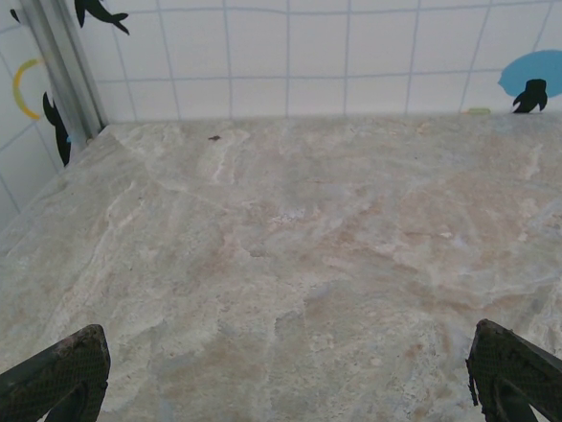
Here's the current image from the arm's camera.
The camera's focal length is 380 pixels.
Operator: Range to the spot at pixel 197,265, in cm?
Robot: It's about 26.8 centimeters away.
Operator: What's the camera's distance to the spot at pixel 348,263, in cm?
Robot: It's about 26.2 centimeters away.
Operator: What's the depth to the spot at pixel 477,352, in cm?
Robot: The depth is 9.1 centimeters.
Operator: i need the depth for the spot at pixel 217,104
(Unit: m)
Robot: The camera is 0.495 meters from the spot at pixel 217,104.
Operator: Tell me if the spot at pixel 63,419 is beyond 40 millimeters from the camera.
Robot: Yes.
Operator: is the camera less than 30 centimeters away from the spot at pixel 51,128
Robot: No.
